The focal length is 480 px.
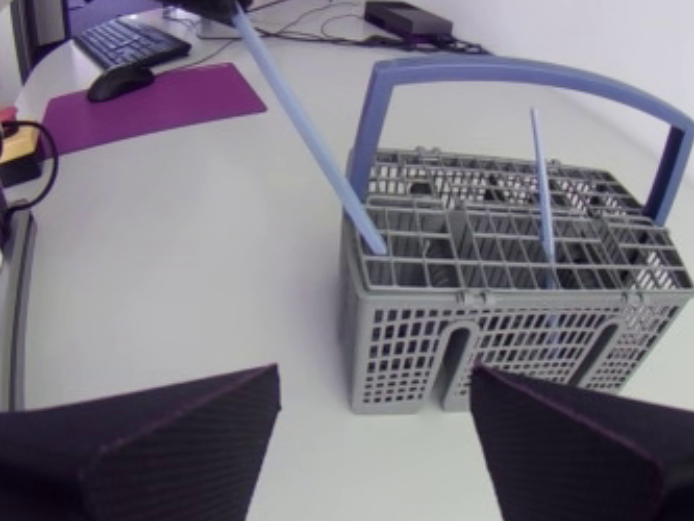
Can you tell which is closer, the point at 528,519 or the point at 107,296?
the point at 528,519

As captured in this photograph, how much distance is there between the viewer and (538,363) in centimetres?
27.3

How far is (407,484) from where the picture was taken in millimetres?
269

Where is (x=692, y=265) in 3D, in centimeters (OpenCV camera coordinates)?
(40.6, 0.8, 45.2)

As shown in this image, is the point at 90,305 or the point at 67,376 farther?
the point at 90,305

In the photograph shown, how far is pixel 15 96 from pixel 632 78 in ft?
9.27

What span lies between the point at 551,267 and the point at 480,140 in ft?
1.41

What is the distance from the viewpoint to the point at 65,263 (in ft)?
1.30

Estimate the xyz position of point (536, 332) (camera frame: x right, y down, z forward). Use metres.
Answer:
(0.108, 0.042, 0.255)

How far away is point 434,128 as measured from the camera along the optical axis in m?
0.65

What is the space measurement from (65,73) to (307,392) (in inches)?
34.01

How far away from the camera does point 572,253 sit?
263 mm

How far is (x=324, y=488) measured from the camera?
0.27 metres

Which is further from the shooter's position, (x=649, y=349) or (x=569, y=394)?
(x=649, y=349)

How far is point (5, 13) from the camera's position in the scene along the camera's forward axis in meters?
1.78

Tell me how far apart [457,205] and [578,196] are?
0.334 ft

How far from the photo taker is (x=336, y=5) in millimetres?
1291

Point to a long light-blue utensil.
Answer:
(292, 101)
